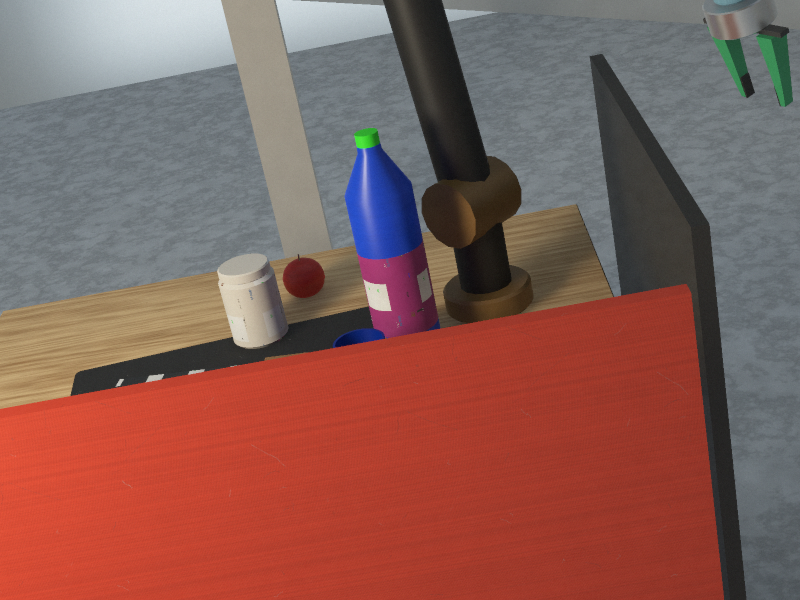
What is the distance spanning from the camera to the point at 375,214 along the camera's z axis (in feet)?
5.490

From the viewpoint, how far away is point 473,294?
1.837m

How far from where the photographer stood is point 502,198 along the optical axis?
1.786 meters

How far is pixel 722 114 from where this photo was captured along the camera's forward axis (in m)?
4.381

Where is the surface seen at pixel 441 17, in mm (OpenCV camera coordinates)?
(53, -362, 1708)

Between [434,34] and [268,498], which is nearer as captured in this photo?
[268,498]

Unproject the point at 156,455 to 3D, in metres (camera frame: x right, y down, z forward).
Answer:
(-0.236, 0.151, 1.291)

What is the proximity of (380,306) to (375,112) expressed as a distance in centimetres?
347.2

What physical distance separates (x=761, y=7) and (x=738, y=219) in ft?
7.659

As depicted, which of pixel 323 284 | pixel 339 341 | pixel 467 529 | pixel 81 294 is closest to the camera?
pixel 467 529

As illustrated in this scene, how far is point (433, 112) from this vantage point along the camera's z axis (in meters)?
1.737

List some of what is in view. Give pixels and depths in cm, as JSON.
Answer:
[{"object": "jar", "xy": [252, 301], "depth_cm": 185.5}]

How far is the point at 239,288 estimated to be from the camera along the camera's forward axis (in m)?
1.847

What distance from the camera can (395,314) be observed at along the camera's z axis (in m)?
1.734

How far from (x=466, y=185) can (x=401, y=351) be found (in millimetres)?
554

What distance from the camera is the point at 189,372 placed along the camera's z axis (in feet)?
6.041

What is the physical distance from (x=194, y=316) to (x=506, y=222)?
51.6cm

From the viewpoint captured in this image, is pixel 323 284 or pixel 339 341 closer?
pixel 339 341
